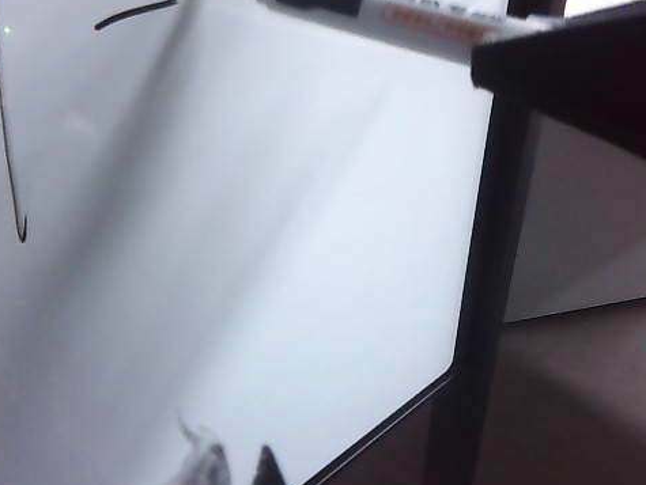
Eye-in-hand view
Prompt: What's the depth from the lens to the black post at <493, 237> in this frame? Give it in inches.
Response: Somewhere near 16.6 inches.

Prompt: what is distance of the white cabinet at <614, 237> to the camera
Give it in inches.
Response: The camera is 58.0 inches from the white cabinet at <614, 237>.

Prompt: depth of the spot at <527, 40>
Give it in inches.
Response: The camera is 6.1 inches from the spot at <527, 40>.

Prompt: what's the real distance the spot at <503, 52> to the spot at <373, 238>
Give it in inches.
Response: It's about 7.4 inches.

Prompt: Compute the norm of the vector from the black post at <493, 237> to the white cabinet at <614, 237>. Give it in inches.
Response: The distance is about 47.0 inches.

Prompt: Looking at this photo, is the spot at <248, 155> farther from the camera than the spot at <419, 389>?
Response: no

